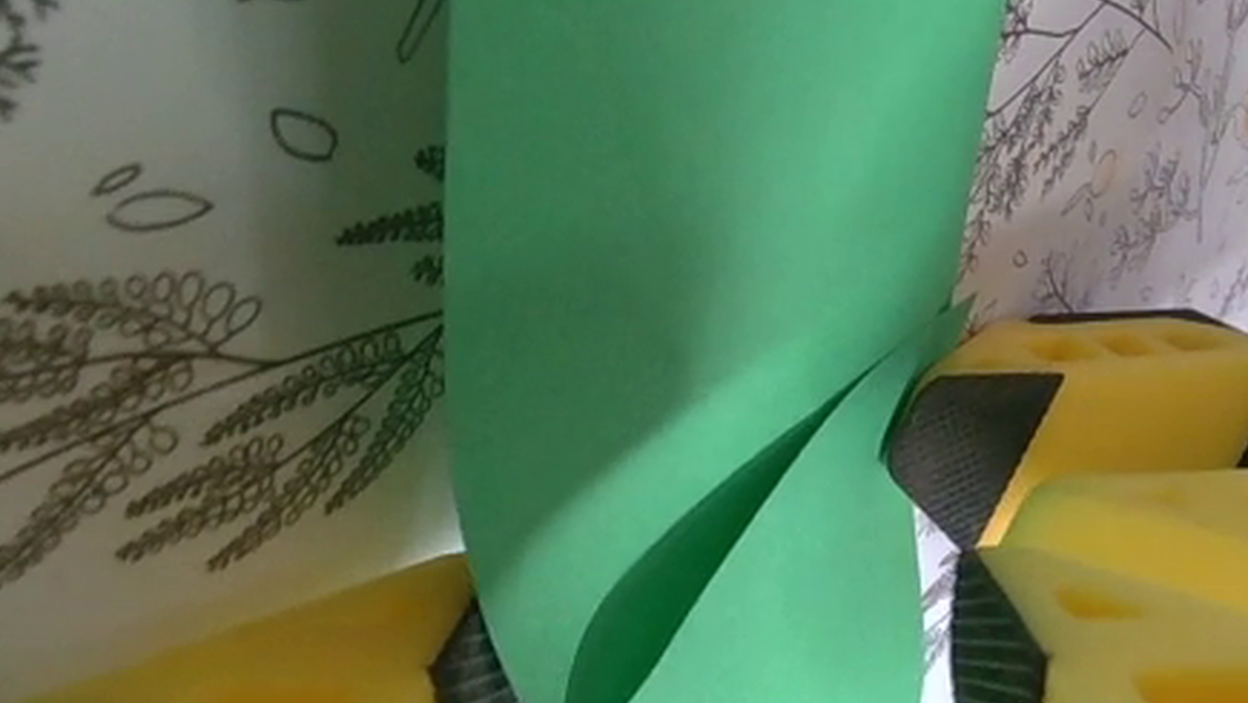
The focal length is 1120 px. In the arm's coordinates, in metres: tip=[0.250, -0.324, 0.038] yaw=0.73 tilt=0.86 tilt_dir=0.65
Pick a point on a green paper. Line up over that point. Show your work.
Green paper: pixel (738, 73)
Spot straight below the gripper: (614, 513)
Offset right in the image ≈ 0.017 m
Offset up in the image ≈ 0.038 m
Image right, in the arm's axes = (cos(yaw), sin(yaw)) = (cos(0.73), sin(0.73)) = (0.745, 0.667)
Image up, in the arm's axes = (-sin(yaw), cos(yaw)) = (-0.667, 0.745)
Move = offset right * image right + offset up * image up = 0.017 * (0.745, 0.667) + 0.038 * (-0.667, 0.745) = (-0.013, 0.040) m
Goal = tip + move = (0.250, -0.324) + (-0.013, 0.040) = (0.237, -0.284) m
Length of the move = sqrt((-0.013)^2 + 0.040^2) = 0.042 m
Lined up to begin with (within 0.02 m)? 0.042 >= 0.02, so no
